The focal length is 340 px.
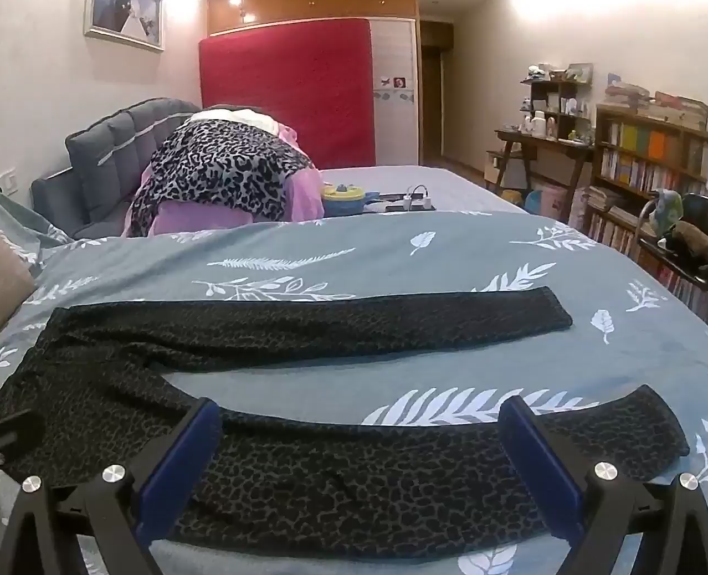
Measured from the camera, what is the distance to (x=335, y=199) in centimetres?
145.2

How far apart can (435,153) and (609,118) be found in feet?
14.214

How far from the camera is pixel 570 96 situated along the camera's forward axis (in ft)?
7.428

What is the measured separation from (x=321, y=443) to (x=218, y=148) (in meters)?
1.217

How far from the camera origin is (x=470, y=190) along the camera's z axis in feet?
6.491

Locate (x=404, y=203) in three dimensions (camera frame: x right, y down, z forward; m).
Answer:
(0.226, -0.381, 1.492)

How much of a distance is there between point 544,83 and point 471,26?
237.5 centimetres

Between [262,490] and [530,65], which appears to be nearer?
[262,490]

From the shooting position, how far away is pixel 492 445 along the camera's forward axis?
280 mm

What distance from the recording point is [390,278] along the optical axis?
61.2cm

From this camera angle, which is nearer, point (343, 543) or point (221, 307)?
point (343, 543)

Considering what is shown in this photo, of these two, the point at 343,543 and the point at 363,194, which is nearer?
the point at 343,543

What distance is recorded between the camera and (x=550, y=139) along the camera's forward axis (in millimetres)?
2333

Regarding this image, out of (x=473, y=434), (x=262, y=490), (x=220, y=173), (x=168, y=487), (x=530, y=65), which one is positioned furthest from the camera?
(x=530, y=65)

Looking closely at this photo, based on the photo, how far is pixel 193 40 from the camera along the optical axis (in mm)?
2559

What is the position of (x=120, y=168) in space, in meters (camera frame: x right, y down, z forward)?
(-1.130, -0.592, 1.301)

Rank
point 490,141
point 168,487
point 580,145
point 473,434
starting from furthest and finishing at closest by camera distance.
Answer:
point 490,141
point 580,145
point 473,434
point 168,487

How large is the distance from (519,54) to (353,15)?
6.376 ft

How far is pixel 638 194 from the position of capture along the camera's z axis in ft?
5.568

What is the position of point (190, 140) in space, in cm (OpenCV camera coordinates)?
(-72.0, -65.7, 129.2)

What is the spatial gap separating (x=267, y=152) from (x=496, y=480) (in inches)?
47.39

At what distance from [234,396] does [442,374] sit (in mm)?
250

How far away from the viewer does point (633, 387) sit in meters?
0.322
